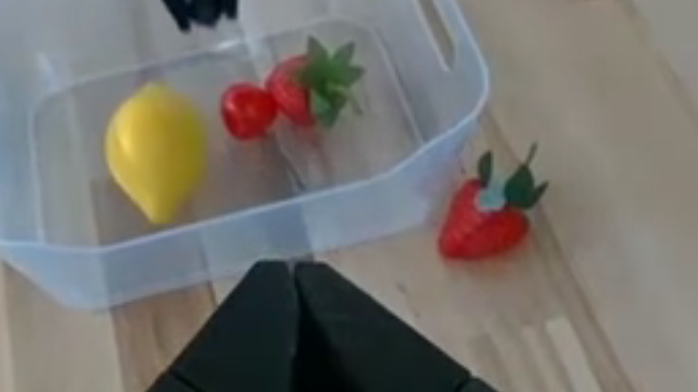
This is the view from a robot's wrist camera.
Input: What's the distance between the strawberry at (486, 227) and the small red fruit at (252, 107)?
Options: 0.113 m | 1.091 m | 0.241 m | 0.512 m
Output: 0.113 m
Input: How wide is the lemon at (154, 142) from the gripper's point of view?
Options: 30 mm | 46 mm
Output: 46 mm
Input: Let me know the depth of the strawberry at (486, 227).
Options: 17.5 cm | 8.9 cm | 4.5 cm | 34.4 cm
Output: 34.4 cm
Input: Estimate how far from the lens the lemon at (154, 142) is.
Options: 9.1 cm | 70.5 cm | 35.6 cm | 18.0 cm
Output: 35.6 cm
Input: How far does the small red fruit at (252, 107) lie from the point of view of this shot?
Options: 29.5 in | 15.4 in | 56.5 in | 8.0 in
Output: 15.4 in
